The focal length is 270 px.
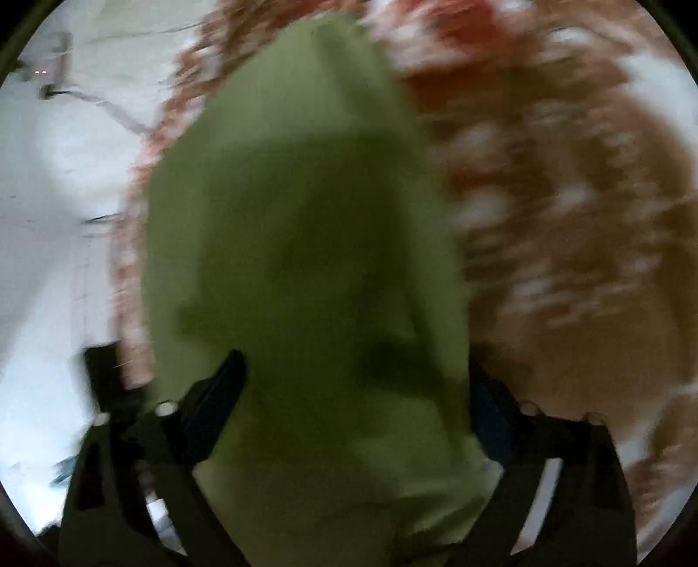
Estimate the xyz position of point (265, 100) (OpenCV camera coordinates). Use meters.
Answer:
(-0.056, -0.125, 0.148)

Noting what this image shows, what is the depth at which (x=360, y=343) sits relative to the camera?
11.5 cm

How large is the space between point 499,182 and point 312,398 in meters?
0.128

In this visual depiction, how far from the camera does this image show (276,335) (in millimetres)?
137

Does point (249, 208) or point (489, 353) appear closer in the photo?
point (489, 353)

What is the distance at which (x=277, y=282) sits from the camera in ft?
0.453

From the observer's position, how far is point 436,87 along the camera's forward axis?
0.100 m

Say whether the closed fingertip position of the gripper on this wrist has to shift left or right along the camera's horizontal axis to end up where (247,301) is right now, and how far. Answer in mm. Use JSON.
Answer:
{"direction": "left", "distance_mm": 59}

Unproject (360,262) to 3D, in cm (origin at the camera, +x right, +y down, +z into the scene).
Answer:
(0.6, -0.9, 11.6)

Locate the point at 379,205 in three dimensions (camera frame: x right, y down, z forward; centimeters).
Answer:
(1.3, -3.3, 11.3)

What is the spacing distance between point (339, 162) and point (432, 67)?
0.073m

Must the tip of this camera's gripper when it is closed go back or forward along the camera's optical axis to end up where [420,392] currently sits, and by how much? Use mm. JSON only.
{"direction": "back", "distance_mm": 28}

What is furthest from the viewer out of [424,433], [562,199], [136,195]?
[136,195]

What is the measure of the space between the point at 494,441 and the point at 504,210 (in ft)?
0.266

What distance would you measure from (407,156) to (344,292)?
6.7 cm

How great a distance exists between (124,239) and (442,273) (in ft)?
3.133

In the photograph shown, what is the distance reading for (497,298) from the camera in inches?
3.38

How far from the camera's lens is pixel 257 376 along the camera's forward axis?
144mm

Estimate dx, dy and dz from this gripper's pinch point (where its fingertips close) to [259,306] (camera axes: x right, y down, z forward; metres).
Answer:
(-0.050, -0.023, 0.015)

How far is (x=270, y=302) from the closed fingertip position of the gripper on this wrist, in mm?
51

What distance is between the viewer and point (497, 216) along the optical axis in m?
0.086

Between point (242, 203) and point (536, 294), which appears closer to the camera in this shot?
point (536, 294)

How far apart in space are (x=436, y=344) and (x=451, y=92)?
0.113 m

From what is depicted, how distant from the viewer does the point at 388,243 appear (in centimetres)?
11.0

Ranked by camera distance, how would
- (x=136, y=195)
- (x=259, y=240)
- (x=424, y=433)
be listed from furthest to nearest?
(x=136, y=195), (x=259, y=240), (x=424, y=433)

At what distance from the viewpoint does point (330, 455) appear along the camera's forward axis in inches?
4.63

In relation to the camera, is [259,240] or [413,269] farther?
[259,240]
